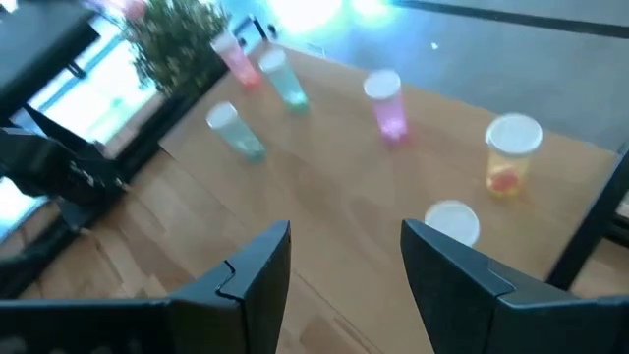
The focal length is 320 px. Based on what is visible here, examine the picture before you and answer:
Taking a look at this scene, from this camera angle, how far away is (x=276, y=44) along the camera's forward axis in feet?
1.354

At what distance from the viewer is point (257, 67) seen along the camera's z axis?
1.321ft

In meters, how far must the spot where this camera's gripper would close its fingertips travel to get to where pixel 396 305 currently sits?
0.127

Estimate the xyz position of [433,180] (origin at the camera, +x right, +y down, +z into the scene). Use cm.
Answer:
(8.7, 0.3, 24.5)

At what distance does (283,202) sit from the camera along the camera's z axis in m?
0.285

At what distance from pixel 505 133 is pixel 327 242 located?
0.473ft

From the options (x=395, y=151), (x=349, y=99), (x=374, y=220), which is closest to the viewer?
(x=374, y=220)

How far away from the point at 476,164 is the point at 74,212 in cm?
68.7

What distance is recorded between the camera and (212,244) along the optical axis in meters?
0.475

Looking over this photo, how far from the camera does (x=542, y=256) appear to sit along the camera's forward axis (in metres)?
0.195

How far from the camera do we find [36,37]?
31.69 inches

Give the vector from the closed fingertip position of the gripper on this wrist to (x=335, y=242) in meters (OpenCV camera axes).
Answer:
(0.001, 0.032, 0.139)

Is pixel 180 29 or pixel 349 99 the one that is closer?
pixel 349 99

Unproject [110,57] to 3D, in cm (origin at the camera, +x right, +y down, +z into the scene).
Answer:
(-198.8, -112.7, 296.8)

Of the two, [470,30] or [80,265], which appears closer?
[80,265]

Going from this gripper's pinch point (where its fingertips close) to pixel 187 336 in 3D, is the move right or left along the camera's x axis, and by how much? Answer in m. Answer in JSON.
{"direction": "left", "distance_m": 0.027}

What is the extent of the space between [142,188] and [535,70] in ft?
5.175

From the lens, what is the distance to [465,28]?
163.9 cm

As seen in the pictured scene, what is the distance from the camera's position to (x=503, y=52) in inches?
58.38

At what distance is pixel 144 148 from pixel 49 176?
15.8cm

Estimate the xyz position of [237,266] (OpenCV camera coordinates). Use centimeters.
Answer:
(-1.9, 2.0, 7.1)

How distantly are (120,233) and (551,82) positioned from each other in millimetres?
1616

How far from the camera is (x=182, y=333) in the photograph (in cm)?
3.7

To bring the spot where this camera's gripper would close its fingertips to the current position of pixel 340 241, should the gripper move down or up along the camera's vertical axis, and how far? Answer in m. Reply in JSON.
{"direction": "down", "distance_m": 0.031}

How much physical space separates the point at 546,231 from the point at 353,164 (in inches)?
5.76

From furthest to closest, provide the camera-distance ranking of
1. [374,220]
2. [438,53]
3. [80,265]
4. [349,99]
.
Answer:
[438,53] > [80,265] > [349,99] > [374,220]

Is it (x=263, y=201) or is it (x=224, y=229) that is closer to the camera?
(x=263, y=201)
